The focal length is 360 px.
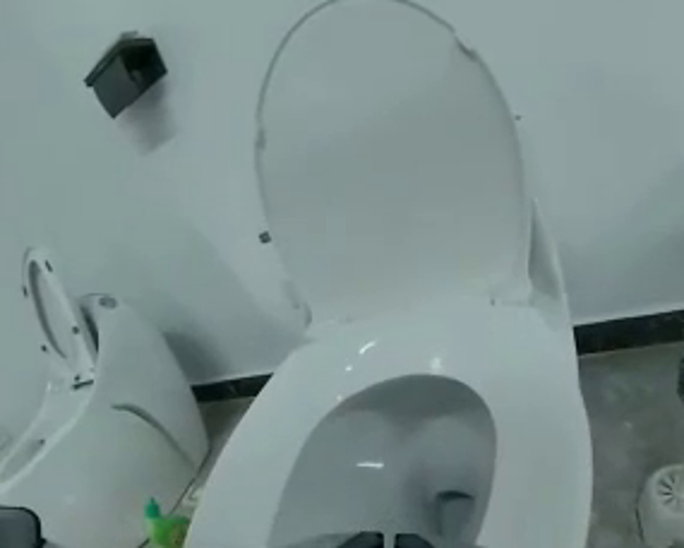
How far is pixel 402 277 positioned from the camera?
18.71 inches

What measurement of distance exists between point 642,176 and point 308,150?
0.624 metres

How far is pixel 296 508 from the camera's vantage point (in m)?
0.319

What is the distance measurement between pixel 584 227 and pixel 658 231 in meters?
0.164

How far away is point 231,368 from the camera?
1.248 metres

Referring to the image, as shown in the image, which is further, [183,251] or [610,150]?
[183,251]

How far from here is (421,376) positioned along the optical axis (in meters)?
0.374

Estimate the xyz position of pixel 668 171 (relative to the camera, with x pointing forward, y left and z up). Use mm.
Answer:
(555, -618, 234)

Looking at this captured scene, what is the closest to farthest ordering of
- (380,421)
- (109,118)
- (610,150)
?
(380,421) < (610,150) < (109,118)

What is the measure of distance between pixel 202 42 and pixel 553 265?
86.2 centimetres

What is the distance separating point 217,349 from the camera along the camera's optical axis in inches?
48.33

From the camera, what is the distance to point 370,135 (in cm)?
45.2

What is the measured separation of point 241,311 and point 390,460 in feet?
2.536

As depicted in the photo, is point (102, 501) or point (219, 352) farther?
point (219, 352)

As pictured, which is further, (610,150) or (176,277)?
(176,277)

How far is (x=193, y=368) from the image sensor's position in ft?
4.373

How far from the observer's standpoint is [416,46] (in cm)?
40.5

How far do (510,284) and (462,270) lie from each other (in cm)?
6.3

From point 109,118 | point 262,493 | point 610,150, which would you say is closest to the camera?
point 262,493

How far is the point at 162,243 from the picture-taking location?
1.096m

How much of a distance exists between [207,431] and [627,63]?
5.018ft

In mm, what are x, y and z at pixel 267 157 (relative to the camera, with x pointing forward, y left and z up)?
(514, 104, 163)

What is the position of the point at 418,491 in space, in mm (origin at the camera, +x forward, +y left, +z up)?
(455, -108, -313)
